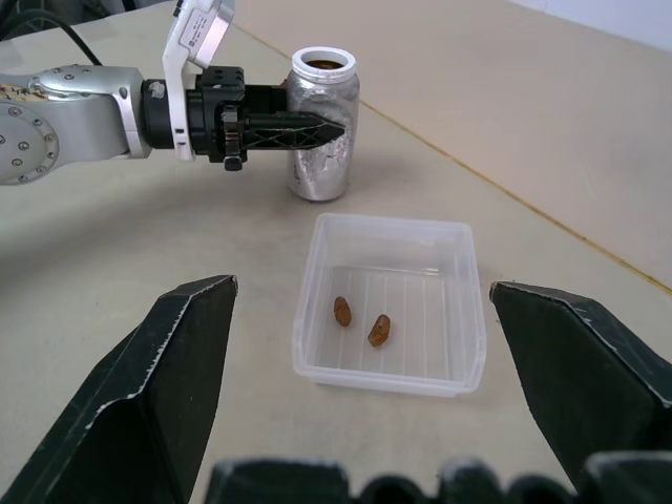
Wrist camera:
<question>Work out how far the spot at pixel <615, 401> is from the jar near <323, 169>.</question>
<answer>About 27.5 cm apart.</answer>
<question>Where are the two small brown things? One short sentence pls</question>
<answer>They're lying inside a clear plastic container.</answer>
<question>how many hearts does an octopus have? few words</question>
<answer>Three hearts</answer>
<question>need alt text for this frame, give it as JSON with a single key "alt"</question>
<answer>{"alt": "Wrist camera view of a table where a second robot arm's gripper is at a silver jar, behind a clear plastic container"}</answer>
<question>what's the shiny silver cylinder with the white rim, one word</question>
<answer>Jar</answer>
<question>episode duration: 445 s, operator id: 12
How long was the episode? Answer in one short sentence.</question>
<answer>The episode lasted 445 s.</answer>
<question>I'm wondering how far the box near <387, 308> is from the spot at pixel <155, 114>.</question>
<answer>Looks like 19.8 cm.</answer>
